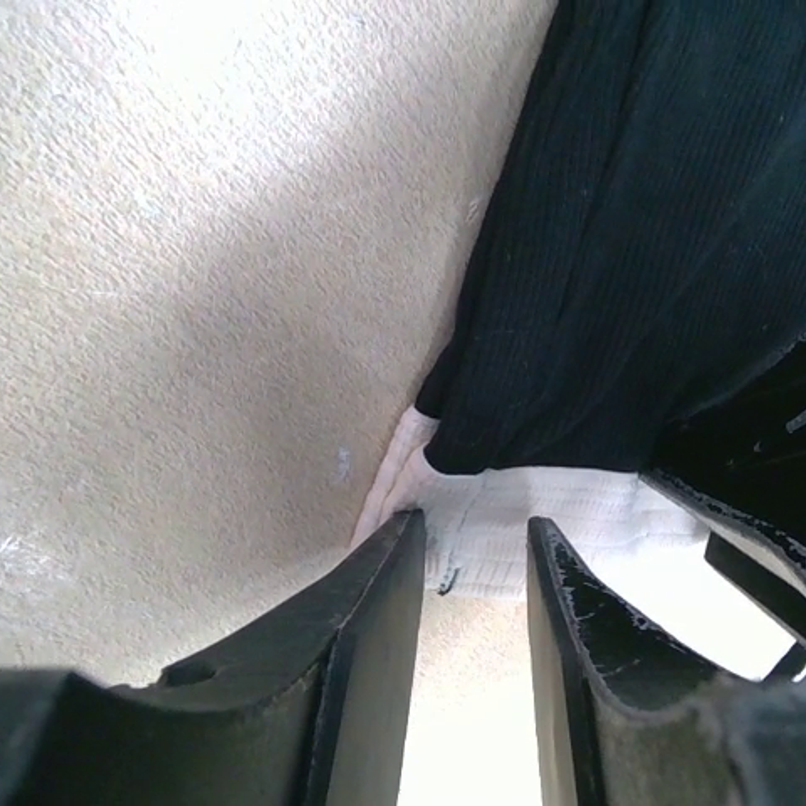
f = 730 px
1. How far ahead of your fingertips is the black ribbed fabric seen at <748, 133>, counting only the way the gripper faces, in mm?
Counting only the direction the gripper points, the black ribbed fabric seen at <748, 133> is ahead of the jaw tips by 63 mm.
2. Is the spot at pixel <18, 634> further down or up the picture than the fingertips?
The spot at pixel <18, 634> is further down in the picture.
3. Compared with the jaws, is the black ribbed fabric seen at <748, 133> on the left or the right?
Compared with the jaws, the black ribbed fabric seen at <748, 133> is off to the right.
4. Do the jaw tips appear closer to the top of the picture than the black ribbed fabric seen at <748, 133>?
No.
